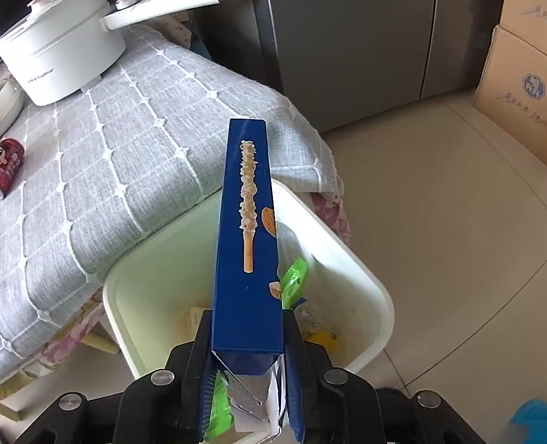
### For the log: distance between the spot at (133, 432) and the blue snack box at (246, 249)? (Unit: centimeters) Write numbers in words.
Eight centimetres

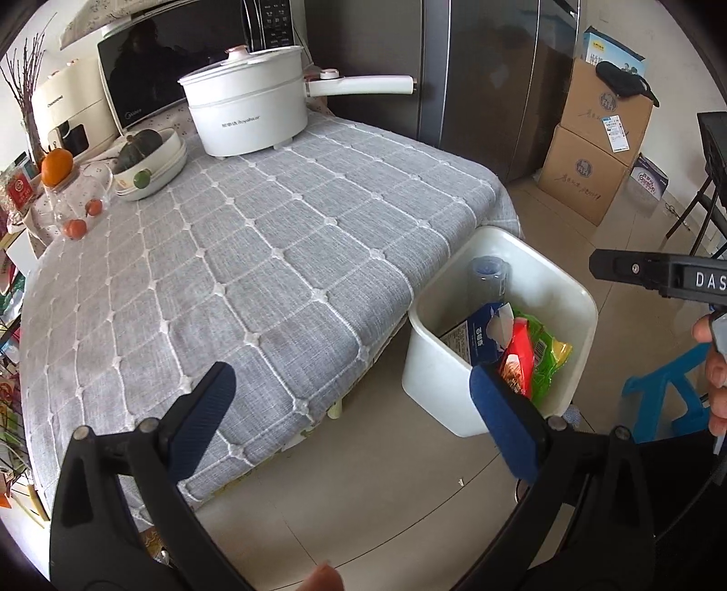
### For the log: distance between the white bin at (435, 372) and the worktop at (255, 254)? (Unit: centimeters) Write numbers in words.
Twenty-five centimetres

